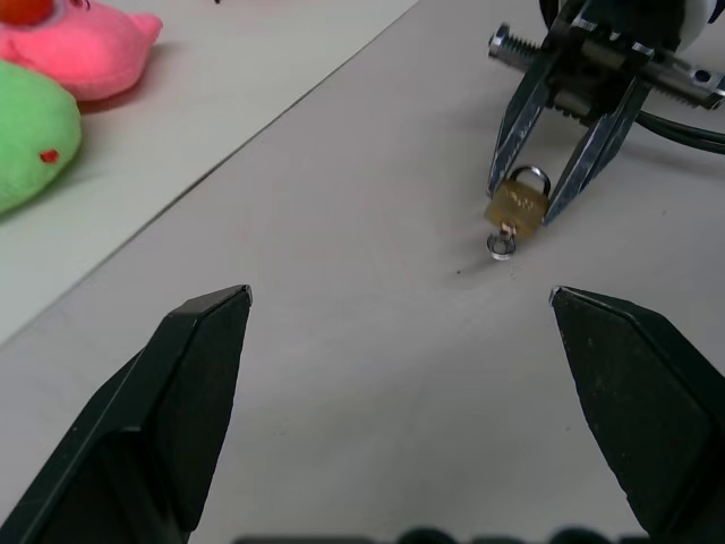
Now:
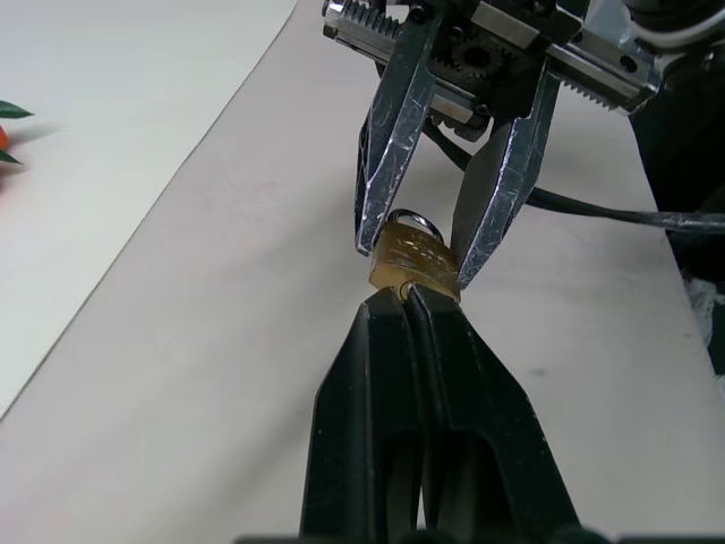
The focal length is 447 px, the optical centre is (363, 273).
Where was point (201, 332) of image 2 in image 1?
[431, 102]
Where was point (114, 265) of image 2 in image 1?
[367, 46]
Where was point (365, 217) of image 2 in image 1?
moved
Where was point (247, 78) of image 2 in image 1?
out of view
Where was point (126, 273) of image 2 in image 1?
[375, 53]
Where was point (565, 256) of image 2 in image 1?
out of view
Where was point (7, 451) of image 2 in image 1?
[277, 138]
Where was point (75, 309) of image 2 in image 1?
[334, 67]
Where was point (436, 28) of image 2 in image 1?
moved
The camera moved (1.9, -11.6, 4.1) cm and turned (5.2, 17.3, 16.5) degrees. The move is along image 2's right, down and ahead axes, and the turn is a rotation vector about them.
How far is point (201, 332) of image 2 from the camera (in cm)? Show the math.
In image 1: (431, 102)
Lens distortion: small
Without the rotation = (431, 102) rotated by (-5.2, -17.3, -16.5) degrees = (252, 152)
Parallax in y = 152 - 332 = -180 px
Pixels from centre = 152 - 273 = -121 px
Depth = (focal length * move down - pixels from centre * move ahead) / parallax = (447 * (-11.6) - (-121) * 4.1) / (-180) = (-5185.2 - (-496.1)) / (-180) = -4689.1 / (-180) = 26.1 cm
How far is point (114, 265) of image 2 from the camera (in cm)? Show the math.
In image 1: (367, 46)
Lens distortion: small
Without the rotation = (367, 46) rotated by (-5.2, -17.3, -16.5) degrees = (171, 110)
Parallax in y = 110 - 265 = -155 px
Pixels from centre = 110 - 273 = -163 px
Depth = (focal length * move down - pixels from centre * move ahead) / parallax = (447 * (-11.6) - (-163) * 4.1) / (-155) = (-5185.2 - (-668.3)) / (-155) = -4516.9 / (-155) = 29.1 cm
